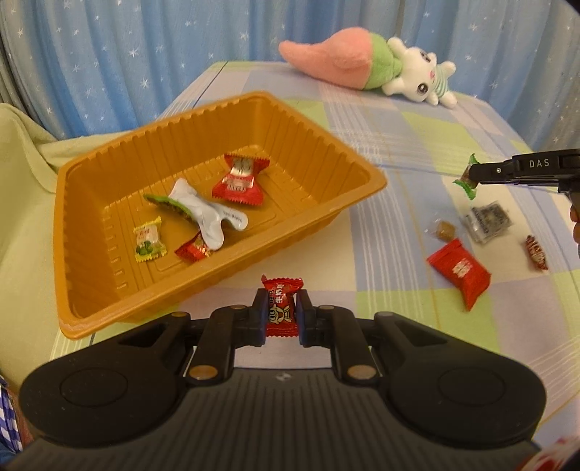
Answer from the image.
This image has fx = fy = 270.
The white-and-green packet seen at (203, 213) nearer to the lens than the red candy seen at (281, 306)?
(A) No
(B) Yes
A
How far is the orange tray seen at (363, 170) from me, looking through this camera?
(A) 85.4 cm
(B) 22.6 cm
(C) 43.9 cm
B
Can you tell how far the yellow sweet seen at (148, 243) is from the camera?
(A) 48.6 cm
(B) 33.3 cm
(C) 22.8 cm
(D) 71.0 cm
C
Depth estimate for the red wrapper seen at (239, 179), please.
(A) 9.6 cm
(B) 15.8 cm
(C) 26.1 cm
C
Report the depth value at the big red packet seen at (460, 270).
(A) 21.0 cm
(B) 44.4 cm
A
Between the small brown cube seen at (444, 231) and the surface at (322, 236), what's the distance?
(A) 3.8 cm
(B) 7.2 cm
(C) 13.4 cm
C
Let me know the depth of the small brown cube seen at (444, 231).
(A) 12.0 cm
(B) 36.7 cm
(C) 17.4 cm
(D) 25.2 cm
D
